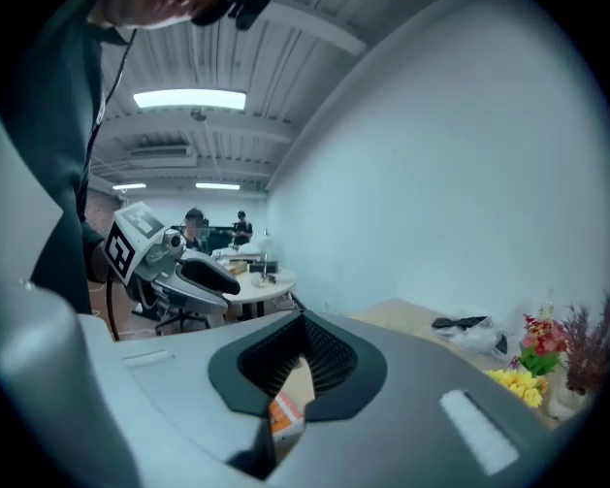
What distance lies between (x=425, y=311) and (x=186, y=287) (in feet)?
2.971

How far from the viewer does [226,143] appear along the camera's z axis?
2.387 metres

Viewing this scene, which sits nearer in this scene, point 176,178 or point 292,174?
point 292,174

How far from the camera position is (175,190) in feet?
10.903

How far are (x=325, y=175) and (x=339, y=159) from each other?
0.273 metres

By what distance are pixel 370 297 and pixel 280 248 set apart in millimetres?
2328

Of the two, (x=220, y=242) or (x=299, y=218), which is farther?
(x=220, y=242)

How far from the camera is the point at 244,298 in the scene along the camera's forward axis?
80.8 centimetres

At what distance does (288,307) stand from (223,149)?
3.413m

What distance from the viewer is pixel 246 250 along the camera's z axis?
2.473 metres

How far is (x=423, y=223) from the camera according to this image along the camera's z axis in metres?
0.656

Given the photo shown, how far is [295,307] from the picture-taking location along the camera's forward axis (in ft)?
7.021

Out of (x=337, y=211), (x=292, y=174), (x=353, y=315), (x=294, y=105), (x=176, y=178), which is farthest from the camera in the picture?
(x=176, y=178)

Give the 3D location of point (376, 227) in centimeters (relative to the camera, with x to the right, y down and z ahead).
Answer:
(50.0, -11.3, 95.3)

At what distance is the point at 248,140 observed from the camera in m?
2.390

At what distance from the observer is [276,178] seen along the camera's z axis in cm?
330.2

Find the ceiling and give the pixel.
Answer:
(287,62)

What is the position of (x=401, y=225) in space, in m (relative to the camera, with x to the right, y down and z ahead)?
(0.581, -0.107, 0.777)
